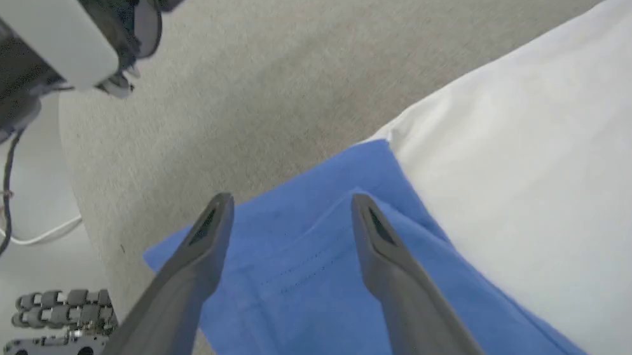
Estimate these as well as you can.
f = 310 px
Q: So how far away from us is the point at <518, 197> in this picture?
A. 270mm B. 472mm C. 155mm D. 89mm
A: C
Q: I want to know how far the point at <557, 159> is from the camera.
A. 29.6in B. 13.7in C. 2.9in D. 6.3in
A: D
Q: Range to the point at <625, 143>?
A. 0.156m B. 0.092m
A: A
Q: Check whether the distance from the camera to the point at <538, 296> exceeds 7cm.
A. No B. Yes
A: B
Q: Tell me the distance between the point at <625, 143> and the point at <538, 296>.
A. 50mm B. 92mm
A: B
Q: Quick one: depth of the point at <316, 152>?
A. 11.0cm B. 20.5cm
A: B
